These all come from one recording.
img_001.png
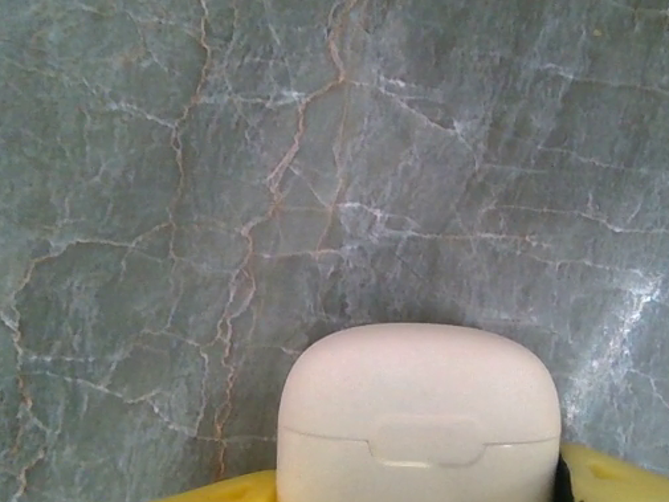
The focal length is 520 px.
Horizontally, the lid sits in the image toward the right.
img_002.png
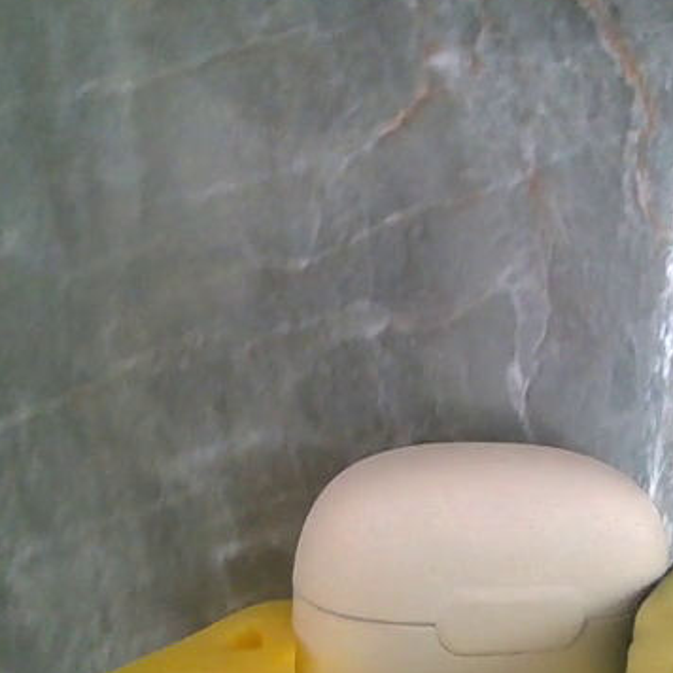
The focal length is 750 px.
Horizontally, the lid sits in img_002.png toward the right.
